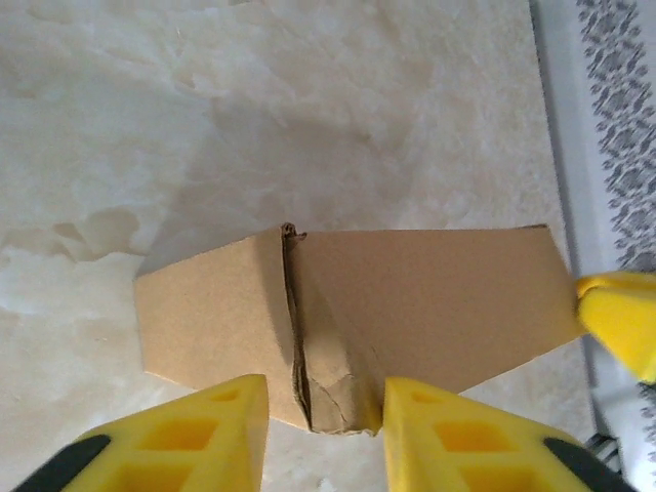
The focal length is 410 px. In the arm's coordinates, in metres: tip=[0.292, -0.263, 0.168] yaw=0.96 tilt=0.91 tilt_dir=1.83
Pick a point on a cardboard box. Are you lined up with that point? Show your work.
Cardboard box: at (329, 313)
Spot straight below the gripper: (141, 358)
Offset right in the image ≈ 0.009 m
Offset up in the image ≈ 0.020 m
Image right, in the arm's axes = (cos(yaw), sin(yaw)) = (cos(0.96), sin(0.96)) = (0.574, 0.819)
Image up, in the arm's axes = (-sin(yaw), cos(yaw)) = (-0.819, 0.574)
Move = offset right * image right + offset up * image up = 0.009 * (0.574, 0.819) + 0.020 * (-0.819, 0.574) = (-0.011, 0.019) m
Goal = tip + move = (0.292, -0.263) + (-0.011, 0.019) = (0.281, -0.244) m
Length of the move = sqrt((-0.011)^2 + 0.019^2) = 0.022 m
Lined up (within 0.02 m)? 0.022 >= 0.02, so no
